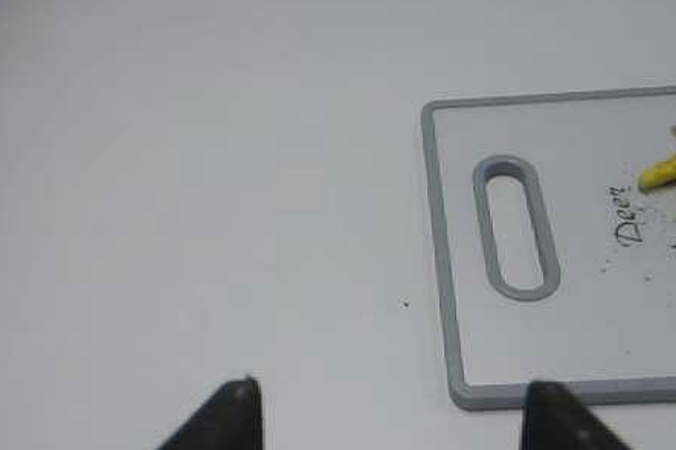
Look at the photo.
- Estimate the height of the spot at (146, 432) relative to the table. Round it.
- 0.00 m
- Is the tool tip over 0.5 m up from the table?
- No
